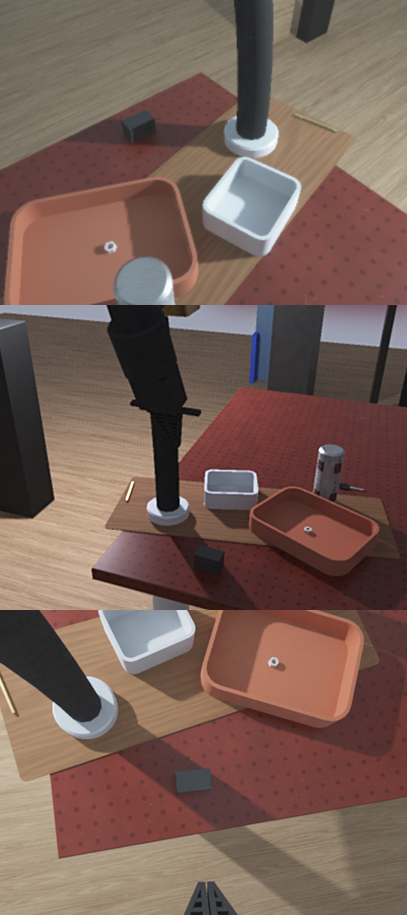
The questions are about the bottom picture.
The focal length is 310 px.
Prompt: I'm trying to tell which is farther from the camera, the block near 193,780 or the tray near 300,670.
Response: The tray

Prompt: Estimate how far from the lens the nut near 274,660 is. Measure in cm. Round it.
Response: Around 49 cm

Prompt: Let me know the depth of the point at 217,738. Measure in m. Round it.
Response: Around 0.47 m

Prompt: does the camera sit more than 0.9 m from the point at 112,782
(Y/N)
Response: N

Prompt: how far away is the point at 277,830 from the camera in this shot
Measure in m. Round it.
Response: Around 1.16 m

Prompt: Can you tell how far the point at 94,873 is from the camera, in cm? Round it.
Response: Around 107 cm

